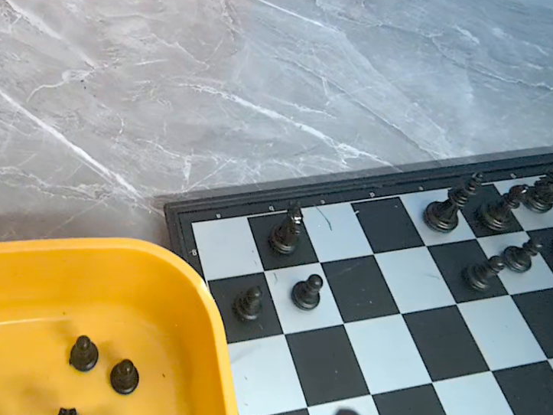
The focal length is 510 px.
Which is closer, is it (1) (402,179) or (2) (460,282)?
(2) (460,282)

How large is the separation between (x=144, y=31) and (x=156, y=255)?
243 millimetres

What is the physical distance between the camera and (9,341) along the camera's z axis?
0.890ft

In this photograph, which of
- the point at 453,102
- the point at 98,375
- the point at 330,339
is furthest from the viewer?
the point at 453,102

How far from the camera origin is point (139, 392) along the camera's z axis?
0.926 feet

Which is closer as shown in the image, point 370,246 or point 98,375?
point 98,375

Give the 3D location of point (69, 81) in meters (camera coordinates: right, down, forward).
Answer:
(-0.164, -0.093, 0.378)

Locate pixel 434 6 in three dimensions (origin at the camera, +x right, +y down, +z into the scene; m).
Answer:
(0.145, -0.184, 0.538)

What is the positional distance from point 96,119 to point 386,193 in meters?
0.210

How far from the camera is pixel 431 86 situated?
47.5 cm

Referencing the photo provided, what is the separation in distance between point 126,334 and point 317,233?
0.132 m

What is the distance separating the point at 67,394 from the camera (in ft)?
0.884

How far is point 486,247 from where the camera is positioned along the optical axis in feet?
1.231

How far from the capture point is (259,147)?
0.395 m

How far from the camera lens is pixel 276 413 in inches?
11.18

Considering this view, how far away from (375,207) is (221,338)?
6.34 inches

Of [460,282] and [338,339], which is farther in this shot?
[460,282]

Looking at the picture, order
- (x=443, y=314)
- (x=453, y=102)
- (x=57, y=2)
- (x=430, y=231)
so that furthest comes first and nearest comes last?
(x=453, y=102)
(x=57, y=2)
(x=430, y=231)
(x=443, y=314)

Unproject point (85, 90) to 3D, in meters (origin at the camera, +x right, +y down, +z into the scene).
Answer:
(-0.150, -0.085, 0.378)

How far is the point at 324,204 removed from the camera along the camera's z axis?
0.358 metres

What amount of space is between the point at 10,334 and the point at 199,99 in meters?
0.216

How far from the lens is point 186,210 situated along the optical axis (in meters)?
0.326

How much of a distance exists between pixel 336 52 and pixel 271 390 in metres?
0.287
